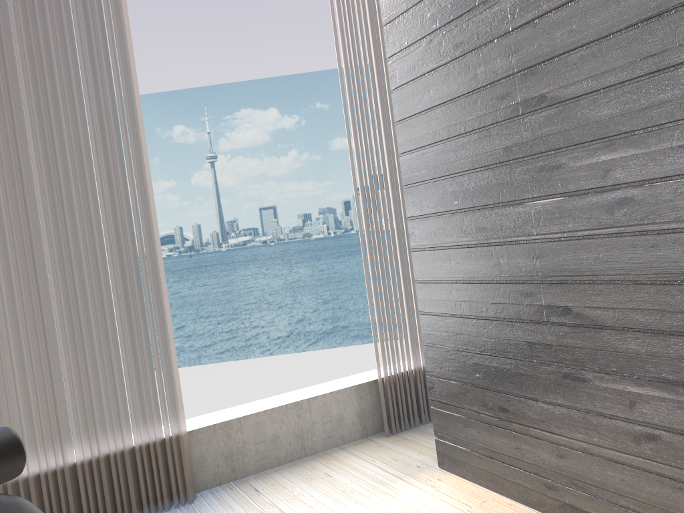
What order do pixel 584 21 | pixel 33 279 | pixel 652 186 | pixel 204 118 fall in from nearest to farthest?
pixel 652 186
pixel 584 21
pixel 33 279
pixel 204 118

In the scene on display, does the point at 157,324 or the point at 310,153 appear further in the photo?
the point at 310,153

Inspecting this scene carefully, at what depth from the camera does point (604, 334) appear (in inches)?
64.2

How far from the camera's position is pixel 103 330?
7.34 feet

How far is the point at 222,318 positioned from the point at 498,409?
101ft

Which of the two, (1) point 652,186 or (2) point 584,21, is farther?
(2) point 584,21

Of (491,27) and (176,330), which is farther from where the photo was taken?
(176,330)

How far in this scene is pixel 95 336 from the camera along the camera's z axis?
2.20 meters

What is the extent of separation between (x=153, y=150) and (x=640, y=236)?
32.3m

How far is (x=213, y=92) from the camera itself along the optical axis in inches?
1234

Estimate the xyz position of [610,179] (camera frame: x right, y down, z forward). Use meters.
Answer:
(0.70, -0.20, 1.55)

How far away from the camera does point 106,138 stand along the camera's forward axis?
7.37ft

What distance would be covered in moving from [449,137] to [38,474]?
1.89 metres

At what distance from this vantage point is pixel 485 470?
84.2 inches

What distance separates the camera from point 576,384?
1733 millimetres

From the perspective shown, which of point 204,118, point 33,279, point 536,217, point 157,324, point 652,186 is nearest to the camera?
point 652,186

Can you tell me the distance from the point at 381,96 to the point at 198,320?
30.3 meters

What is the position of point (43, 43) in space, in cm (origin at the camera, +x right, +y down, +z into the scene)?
(-109, -78, 216)

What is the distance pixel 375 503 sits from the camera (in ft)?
7.04

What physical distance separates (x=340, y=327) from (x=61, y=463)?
97.6 ft

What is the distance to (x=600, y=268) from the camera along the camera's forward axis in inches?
63.5

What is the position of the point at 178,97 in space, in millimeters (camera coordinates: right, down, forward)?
(-8686, -8403, 31378)

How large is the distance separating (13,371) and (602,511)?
6.45 feet
